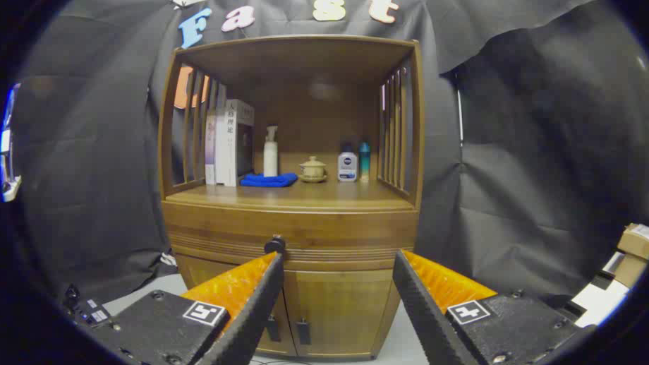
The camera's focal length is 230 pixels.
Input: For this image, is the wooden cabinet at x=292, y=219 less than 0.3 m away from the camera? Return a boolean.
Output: False
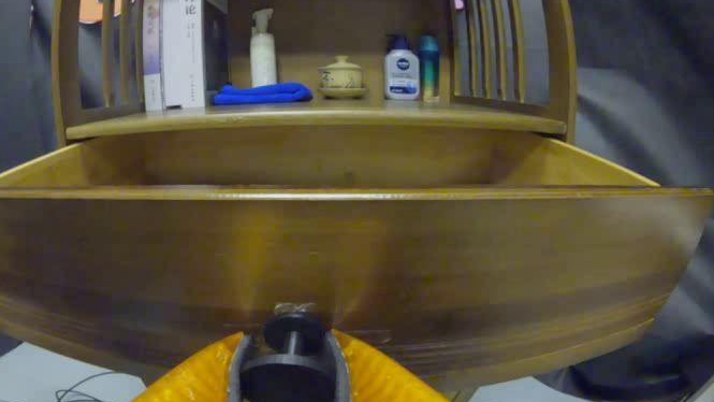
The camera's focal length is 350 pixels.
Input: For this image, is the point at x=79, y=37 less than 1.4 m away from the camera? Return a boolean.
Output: True
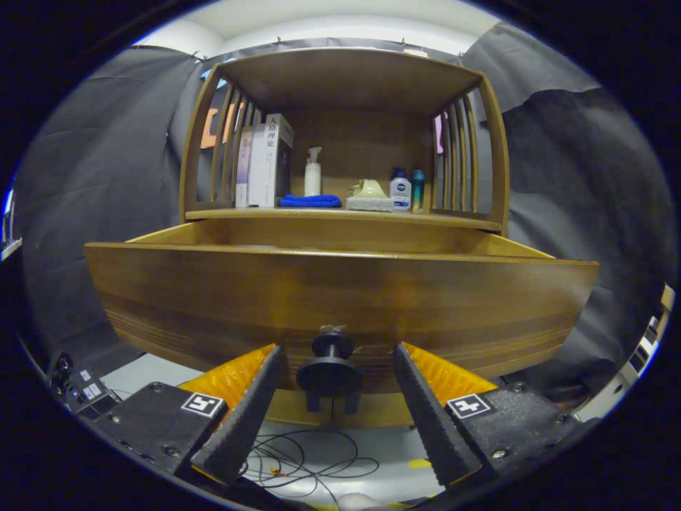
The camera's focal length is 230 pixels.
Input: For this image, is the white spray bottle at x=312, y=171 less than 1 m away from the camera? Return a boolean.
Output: True
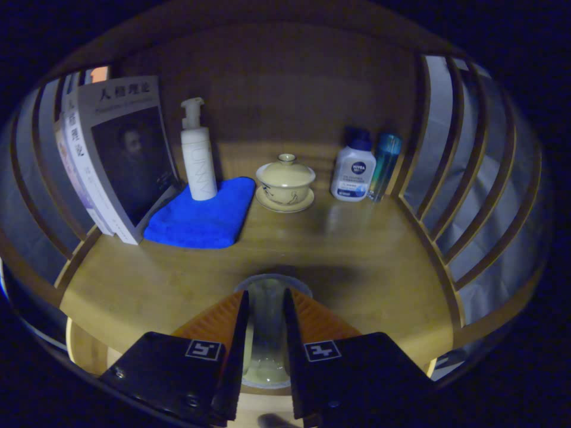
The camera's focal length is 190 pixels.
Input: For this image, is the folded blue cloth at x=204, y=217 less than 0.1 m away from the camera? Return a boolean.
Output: False
